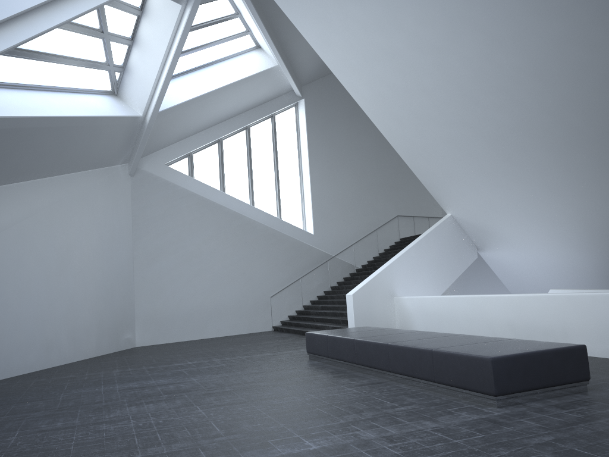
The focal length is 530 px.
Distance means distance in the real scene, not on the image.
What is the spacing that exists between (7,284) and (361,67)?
32.2 ft

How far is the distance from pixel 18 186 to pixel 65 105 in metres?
2.24

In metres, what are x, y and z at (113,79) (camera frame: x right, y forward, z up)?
(-5.48, 15.11, 4.27)

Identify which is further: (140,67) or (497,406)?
(140,67)

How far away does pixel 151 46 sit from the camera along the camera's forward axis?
47.5 ft

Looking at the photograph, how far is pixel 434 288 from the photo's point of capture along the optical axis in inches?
662

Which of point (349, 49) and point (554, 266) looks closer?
point (349, 49)

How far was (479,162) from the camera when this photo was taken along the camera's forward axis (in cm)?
1369

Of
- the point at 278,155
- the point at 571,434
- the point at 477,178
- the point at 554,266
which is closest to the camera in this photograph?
the point at 571,434

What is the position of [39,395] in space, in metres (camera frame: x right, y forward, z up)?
(-4.47, 8.89, -2.81)

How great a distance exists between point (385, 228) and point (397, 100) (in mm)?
11353

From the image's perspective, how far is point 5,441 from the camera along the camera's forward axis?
596cm

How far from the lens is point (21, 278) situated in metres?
12.1

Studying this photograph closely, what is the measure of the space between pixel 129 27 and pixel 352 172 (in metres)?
12.1

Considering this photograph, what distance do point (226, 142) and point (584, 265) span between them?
43.0 ft

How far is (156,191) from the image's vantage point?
59.0 ft

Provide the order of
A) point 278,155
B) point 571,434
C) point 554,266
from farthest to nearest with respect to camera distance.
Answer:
point 278,155 → point 554,266 → point 571,434

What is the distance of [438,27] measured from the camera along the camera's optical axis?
1017 cm

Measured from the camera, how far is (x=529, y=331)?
10416 mm

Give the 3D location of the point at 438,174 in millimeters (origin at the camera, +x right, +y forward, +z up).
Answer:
(4056, 16021, 1653)

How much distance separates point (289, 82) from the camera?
21.4m

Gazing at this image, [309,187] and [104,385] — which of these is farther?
[309,187]

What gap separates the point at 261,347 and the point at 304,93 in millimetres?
12396
